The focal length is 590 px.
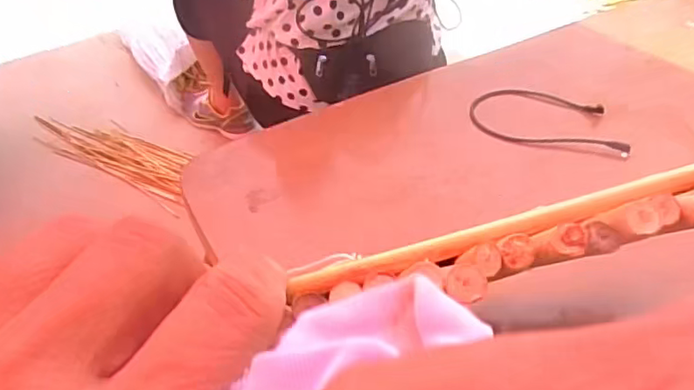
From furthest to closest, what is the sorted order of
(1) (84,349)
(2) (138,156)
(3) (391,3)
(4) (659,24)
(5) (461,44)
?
(5) (461,44) > (2) (138,156) > (4) (659,24) > (3) (391,3) > (1) (84,349)

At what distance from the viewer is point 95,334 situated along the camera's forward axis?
116 millimetres

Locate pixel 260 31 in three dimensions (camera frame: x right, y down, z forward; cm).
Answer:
(-16.2, -30.7, 111.8)

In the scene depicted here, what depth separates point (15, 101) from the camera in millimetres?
1698

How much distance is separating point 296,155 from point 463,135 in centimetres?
25.6

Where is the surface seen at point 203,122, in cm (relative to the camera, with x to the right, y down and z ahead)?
(-38.0, -19.0, 156.5)

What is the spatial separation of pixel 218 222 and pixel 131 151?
882 mm

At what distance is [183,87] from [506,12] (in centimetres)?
120.0

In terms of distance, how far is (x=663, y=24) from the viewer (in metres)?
1.164

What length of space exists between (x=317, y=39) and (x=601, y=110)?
1.609 feet

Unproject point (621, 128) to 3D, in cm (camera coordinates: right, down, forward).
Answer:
(43.0, -10.3, 92.9)

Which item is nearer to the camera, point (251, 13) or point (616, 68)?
point (616, 68)

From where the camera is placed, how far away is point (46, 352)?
11.0 centimetres

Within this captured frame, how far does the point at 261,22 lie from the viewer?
3.594 feet

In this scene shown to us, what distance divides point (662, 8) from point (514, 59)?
400 millimetres

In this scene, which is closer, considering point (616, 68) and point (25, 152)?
point (616, 68)

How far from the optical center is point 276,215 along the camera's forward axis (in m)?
0.758

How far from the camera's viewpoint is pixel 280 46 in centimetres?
110.6

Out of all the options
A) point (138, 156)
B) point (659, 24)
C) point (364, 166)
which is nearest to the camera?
point (364, 166)

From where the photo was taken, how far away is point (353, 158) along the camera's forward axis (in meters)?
0.873

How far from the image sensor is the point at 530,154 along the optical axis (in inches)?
33.92

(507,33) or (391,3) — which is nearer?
(391,3)

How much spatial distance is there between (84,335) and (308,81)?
1023 millimetres
